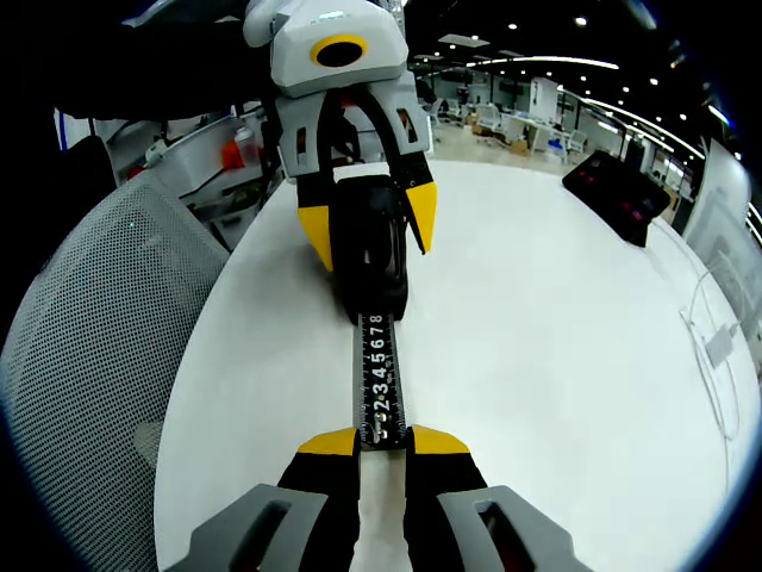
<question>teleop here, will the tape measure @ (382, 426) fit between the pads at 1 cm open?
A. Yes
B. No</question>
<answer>B</answer>
